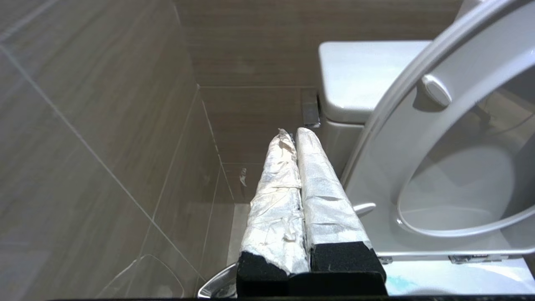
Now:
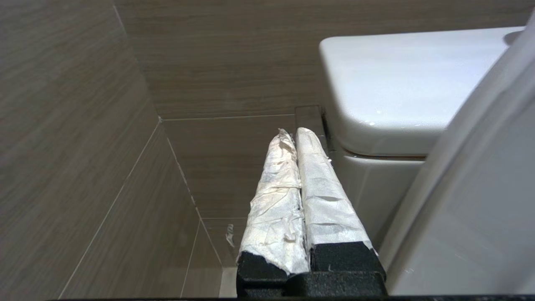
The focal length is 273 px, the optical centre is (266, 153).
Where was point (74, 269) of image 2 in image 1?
[159, 185]
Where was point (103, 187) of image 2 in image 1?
[168, 135]
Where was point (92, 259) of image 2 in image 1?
[165, 181]
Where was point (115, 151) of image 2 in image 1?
[172, 110]
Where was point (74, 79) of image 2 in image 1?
[152, 61]
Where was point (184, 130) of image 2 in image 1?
[215, 95]
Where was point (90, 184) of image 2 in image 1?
[162, 133]
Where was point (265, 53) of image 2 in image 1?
[280, 42]
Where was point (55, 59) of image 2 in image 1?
[145, 49]
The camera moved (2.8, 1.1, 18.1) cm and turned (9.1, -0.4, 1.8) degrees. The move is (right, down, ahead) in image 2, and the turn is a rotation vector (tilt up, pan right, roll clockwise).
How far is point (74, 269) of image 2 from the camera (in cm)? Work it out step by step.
In image 1: (159, 185)
Lens distortion: small
With the camera's turn undone = (159, 185) rotated by (-9.1, 0.4, -1.8) degrees = (159, 233)
Shift in x = 159 - 74 = 85 px
Pixels from centre = 159 - 266 = -107 px
Depth = (focal length · move right - pixels from centre · move ahead) / shift = (273 · 2.8 - (-107) · 18.1) / 85 = (764.4 - (-1936.7)) / 85 = 2701.1 / 85 = 31.8 cm
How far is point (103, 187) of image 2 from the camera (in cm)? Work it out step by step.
In image 1: (168, 135)
Lens distortion: small
With the camera's turn undone = (168, 135) rotated by (-9.1, 0.4, -1.8) degrees = (170, 182)
Shift in x = 170 - 103 = 67 px
Pixels from centre = 170 - 266 = -96 px
Depth = (focal length · move right - pixels from centre · move ahead) / shift = (273 · 2.8 - (-96) · 18.1) / 67 = (764.4 - (-1737.6)) / 67 = 2502 / 67 = 37.3 cm
